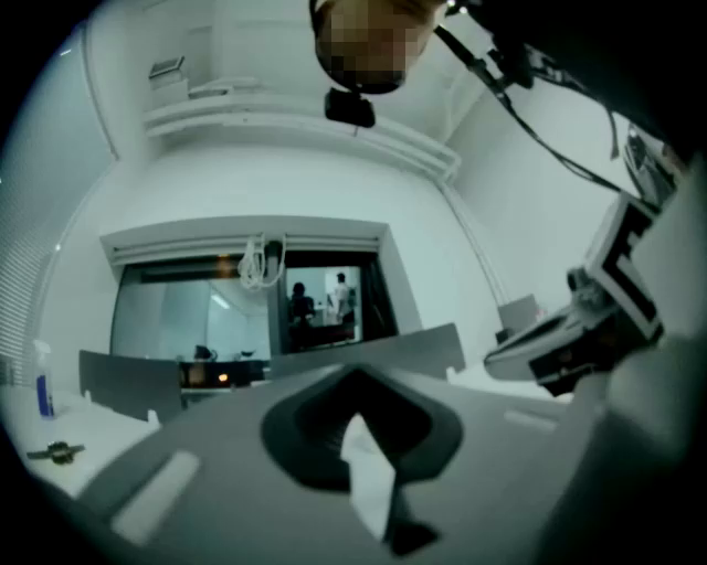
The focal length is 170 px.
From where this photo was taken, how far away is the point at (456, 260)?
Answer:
It's 1295 millimetres away.
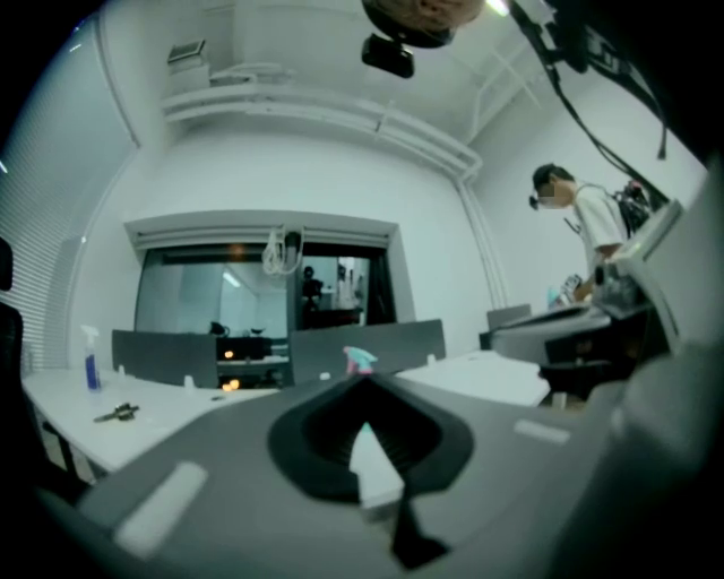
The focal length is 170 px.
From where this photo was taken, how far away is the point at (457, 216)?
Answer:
It's 1684 millimetres away.
